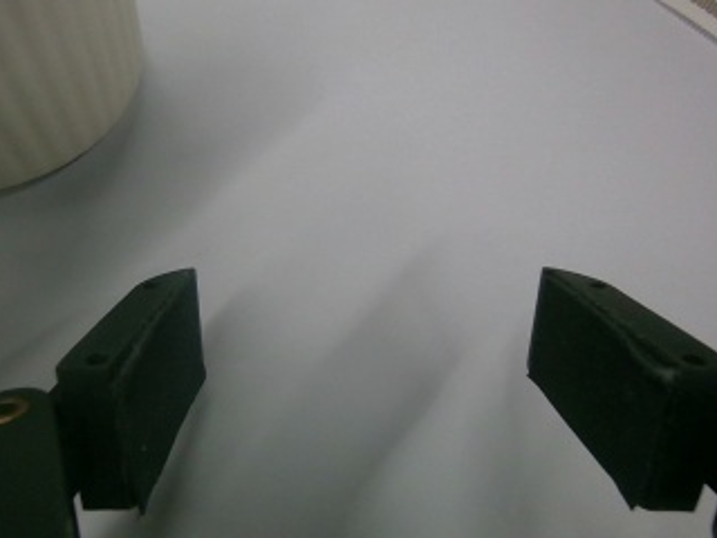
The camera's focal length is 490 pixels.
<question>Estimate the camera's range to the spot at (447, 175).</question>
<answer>15.1 centimeters</answer>
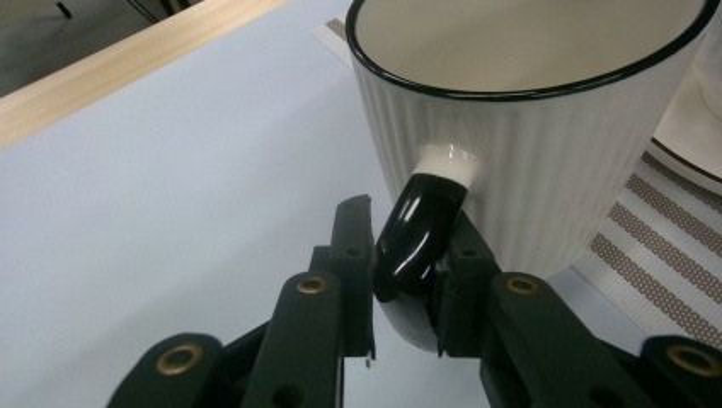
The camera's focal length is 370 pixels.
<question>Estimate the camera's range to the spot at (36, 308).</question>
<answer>20.6 centimeters</answer>
